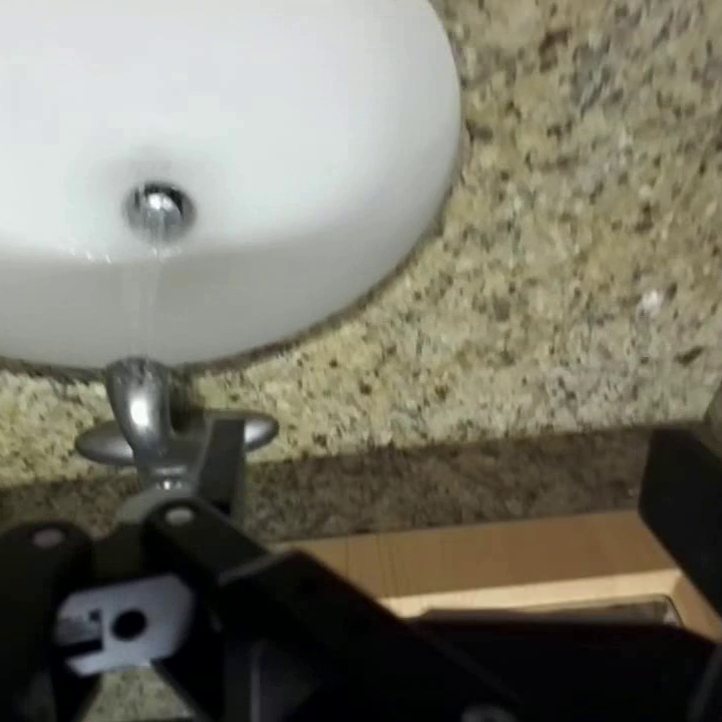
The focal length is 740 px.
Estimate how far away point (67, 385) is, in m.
0.54
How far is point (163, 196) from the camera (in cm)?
43.3
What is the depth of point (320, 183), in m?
0.43
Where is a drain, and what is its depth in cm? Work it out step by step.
Position in the image: (159, 211)
Edge pixels: (132, 192), (186, 230)
Size in pixels = sqrt((186 - 132)^2 + (230 - 192)^2) = 66 px
Physical size: about 3.8 cm
Depth = focal length * physical size / size in pixels = 740 * 3.8 / 66 = 42.6 cm
